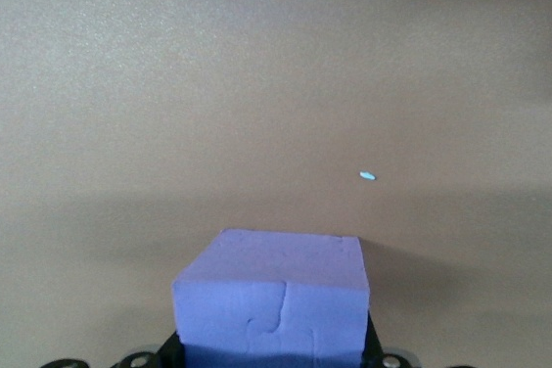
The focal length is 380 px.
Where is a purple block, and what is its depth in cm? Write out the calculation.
Position in the image: (272, 304)
Edge pixels: (177, 326), (365, 326)
Size in pixels = 365 - 177 = 188 px
Physical size ≈ 5.9 cm
Distance = focal length · physical size / size in pixels = 380 · 5.9 / 188 = 11.9 cm
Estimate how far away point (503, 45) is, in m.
0.146
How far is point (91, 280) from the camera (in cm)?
18.3
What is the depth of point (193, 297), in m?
0.116
